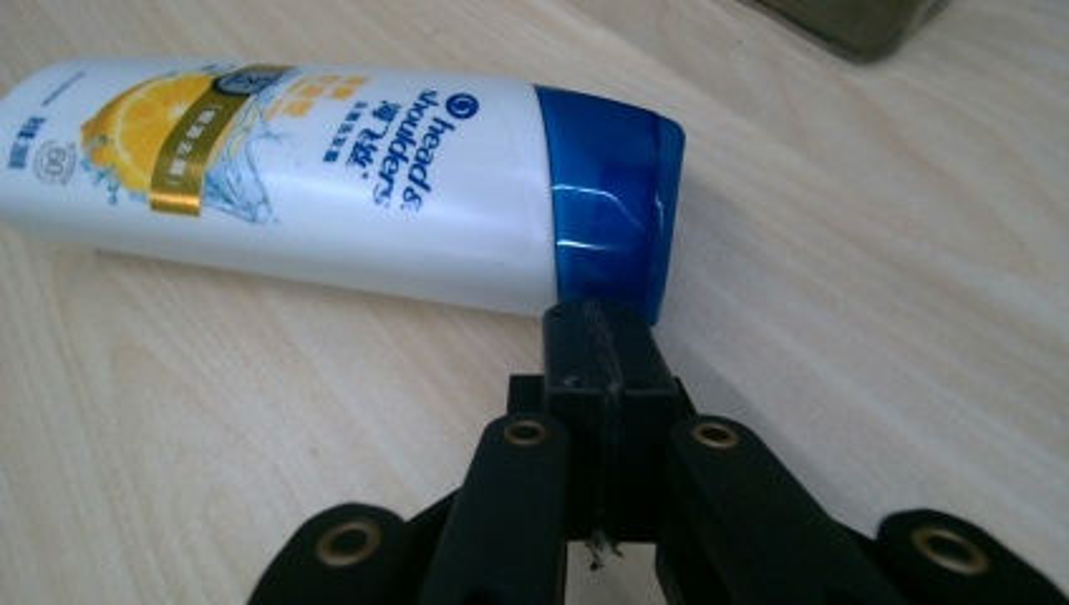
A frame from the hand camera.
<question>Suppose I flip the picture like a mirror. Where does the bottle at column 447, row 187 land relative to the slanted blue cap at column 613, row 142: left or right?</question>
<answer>right</answer>
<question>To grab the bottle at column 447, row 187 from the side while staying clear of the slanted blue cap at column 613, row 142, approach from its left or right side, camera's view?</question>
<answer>left</answer>
